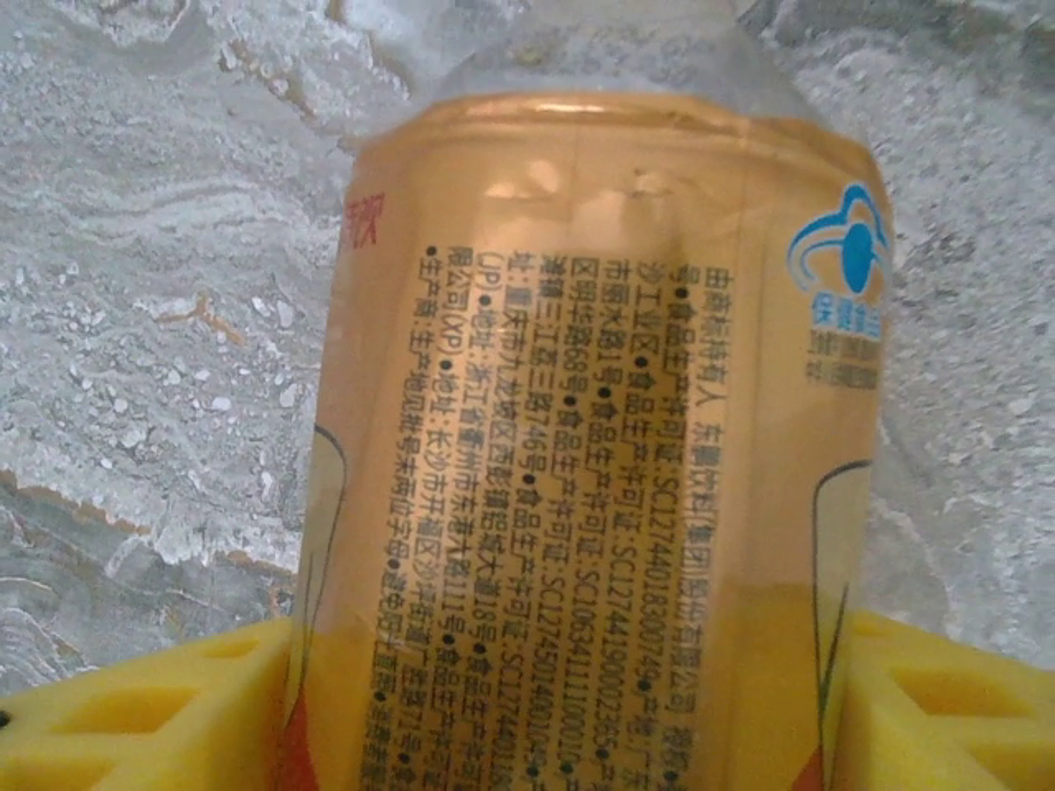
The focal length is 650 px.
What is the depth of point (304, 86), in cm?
13.1
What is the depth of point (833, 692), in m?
0.07
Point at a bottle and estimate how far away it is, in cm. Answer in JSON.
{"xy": [602, 358], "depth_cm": 6.1}
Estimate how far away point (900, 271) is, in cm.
11.3
